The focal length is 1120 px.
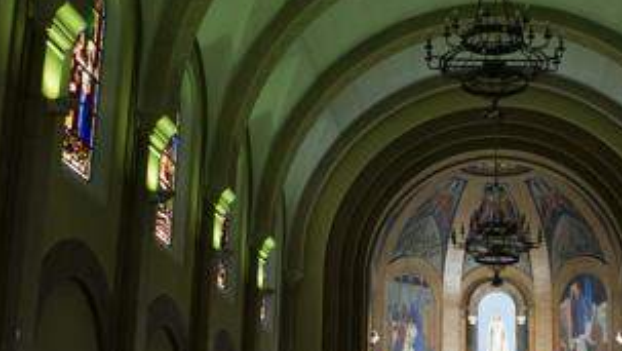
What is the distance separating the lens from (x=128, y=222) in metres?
15.1

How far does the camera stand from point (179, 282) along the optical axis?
17635 mm

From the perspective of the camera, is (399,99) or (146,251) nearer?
(146,251)

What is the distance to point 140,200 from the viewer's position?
15245mm

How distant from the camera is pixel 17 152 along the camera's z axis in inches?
458

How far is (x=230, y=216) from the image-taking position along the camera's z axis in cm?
2131

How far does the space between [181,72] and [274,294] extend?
9.71 m

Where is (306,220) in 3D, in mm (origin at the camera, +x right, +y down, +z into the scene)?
(-89, 1065, 26473)

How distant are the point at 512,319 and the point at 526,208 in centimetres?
496

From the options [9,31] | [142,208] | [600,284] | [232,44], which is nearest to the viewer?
[9,31]

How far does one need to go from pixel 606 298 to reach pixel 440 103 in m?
11.1

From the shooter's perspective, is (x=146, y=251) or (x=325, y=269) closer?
(x=146, y=251)

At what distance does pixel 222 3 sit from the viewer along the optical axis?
720 inches

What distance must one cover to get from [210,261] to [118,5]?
5066 millimetres

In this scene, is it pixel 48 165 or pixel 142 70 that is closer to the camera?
pixel 48 165

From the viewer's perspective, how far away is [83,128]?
14.1m

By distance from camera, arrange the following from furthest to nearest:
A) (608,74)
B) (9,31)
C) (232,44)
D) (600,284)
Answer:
(600,284) > (608,74) > (232,44) > (9,31)

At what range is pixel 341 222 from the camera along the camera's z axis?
27163 mm

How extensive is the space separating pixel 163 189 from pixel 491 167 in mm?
20721

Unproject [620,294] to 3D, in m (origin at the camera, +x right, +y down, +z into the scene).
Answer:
(9.50, 3.65, 33.63)

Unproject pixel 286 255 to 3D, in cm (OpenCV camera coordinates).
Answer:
(-56, 184, 2580)

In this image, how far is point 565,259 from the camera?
36.0 meters

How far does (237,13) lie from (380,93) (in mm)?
8334
